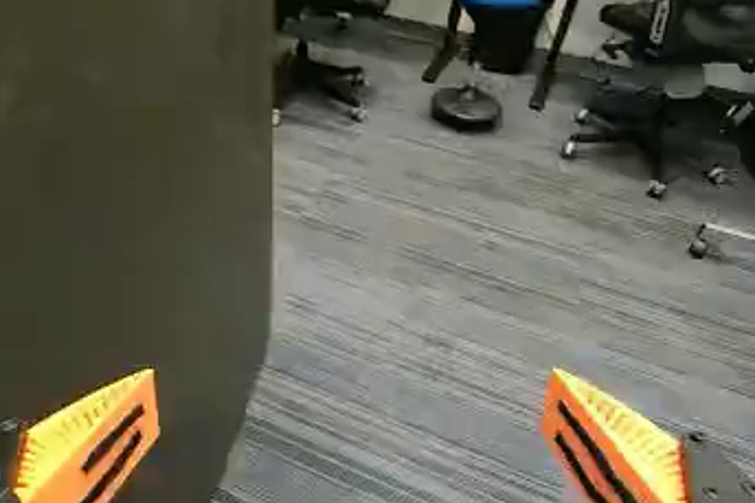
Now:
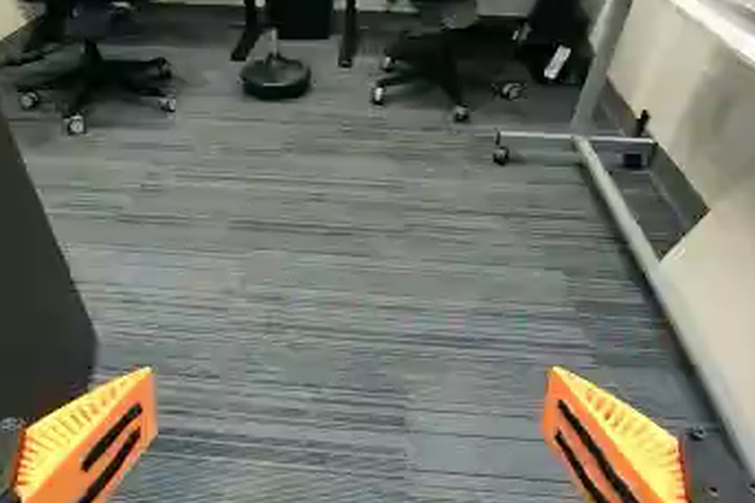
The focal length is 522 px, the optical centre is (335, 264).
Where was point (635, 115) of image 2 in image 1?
out of view
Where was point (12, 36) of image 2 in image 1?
hidden
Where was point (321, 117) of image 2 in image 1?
[506, 160]
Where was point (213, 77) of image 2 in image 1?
[405, 95]
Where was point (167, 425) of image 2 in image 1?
[321, 443]
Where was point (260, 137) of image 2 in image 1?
[441, 167]
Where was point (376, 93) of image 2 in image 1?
[567, 146]
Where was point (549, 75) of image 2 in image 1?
out of view
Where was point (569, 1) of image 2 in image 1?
out of view
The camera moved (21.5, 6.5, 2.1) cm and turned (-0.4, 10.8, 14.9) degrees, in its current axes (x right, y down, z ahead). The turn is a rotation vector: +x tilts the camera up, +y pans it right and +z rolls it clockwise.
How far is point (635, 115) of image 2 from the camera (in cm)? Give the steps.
In image 1: out of view, so can't triangulate
Depth by eye ≈ 202.4 cm
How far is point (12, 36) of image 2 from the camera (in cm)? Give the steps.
In image 1: hidden, so can't triangulate
Depth by eye ≈ 276.5 cm
